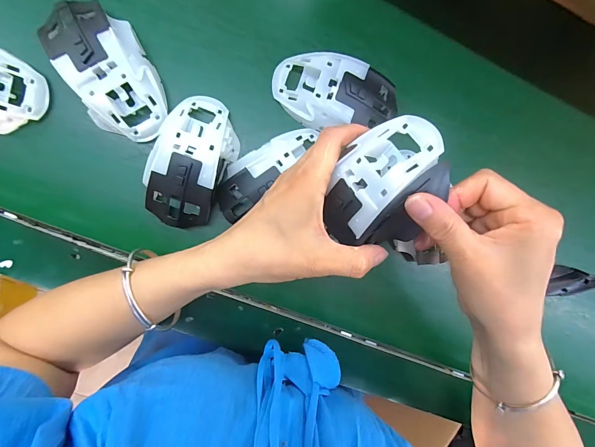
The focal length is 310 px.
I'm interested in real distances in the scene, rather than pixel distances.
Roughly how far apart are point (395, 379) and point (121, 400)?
0.275m

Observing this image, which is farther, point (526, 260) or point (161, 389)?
point (161, 389)

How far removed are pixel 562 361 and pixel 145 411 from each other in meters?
0.444

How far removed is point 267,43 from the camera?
0.982 ft

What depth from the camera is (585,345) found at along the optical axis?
357 millimetres

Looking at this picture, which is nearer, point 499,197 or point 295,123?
point 499,197

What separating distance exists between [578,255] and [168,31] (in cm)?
48.8

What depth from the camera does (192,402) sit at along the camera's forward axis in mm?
196

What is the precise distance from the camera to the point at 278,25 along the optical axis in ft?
0.988

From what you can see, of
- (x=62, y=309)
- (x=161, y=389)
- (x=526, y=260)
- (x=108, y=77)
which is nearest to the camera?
(x=526, y=260)

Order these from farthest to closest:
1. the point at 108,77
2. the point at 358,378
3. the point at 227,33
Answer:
the point at 358,378
the point at 227,33
the point at 108,77

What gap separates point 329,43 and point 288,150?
0.115 meters

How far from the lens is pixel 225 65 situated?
294 mm

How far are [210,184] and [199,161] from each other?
2.0 centimetres

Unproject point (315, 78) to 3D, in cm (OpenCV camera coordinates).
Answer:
(1.6, -12.5, 27.4)

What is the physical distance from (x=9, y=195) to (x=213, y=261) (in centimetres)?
22.8

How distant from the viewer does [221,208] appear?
0.292 metres

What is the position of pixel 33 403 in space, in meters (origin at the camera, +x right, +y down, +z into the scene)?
(-0.154, 0.106, 0.187)

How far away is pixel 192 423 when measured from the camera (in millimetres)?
184

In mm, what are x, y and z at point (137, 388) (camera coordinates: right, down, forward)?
(-98, 101, 193)

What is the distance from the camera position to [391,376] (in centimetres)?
34.3

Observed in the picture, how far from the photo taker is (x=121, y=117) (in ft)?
0.899

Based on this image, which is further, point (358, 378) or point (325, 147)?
point (358, 378)
